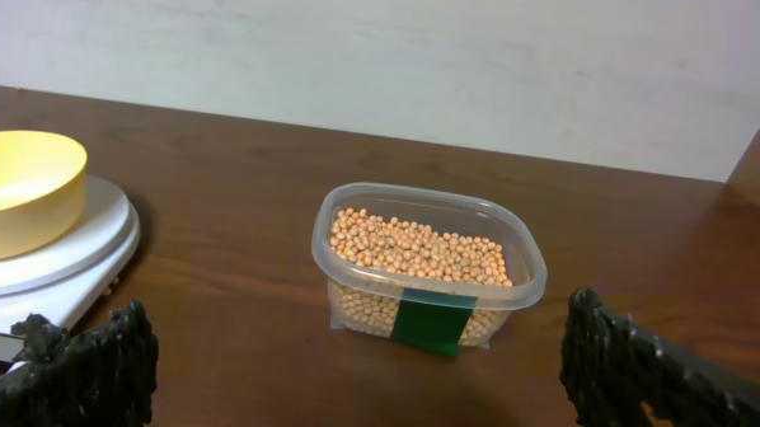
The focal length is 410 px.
Which half of the photo could you skip when looking for the part of the scale located at column 67, row 261, right or left?
a. left b. right
b
If the bowl located at column 4, row 188 were knocked straight sideways toward the closer of the photo's left and right edges, which edge would it head for, right or left?
a. left b. right
a
